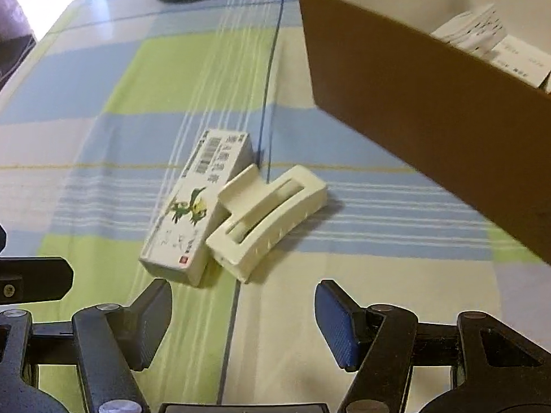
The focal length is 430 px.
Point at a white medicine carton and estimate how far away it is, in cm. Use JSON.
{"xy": [176, 254], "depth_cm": 26.8}
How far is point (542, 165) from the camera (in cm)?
19.1
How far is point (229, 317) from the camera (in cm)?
26.0
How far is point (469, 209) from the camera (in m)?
0.268
